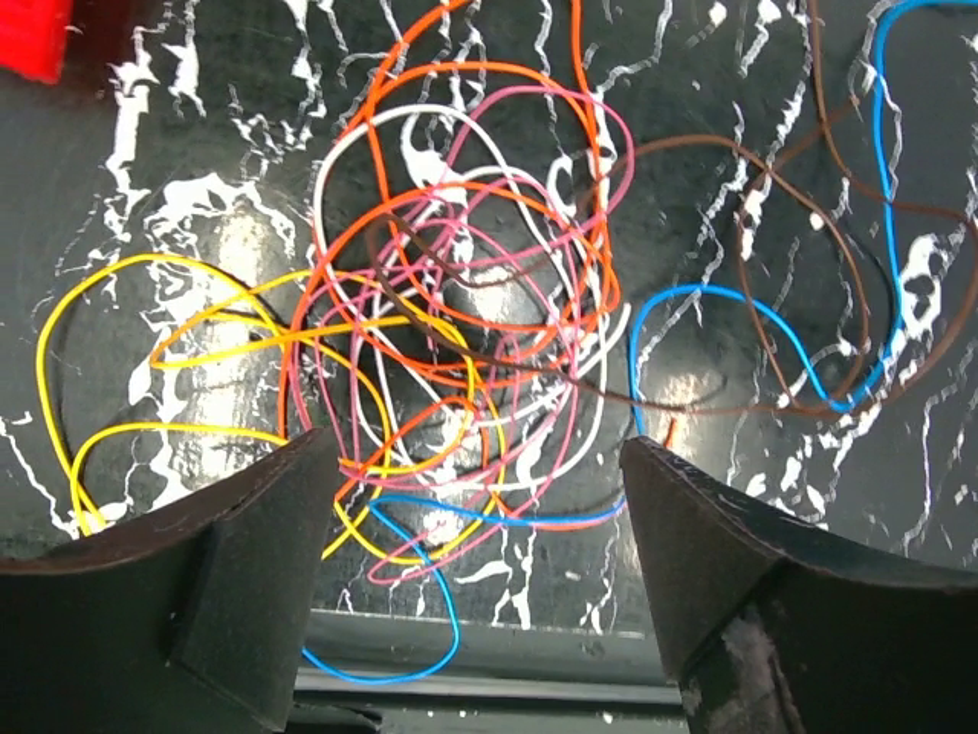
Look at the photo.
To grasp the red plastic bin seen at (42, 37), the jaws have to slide left.
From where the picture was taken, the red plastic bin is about 0.156 metres away.
